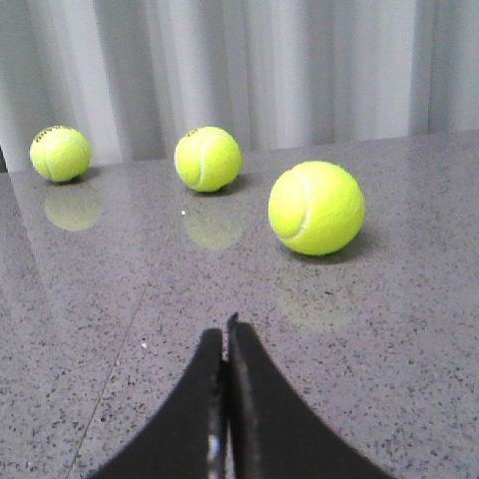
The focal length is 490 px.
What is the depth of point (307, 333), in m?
0.268
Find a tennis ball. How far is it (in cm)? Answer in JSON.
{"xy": [316, 199], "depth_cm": 32.3}
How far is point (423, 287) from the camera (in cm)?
29.8
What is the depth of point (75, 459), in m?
0.207
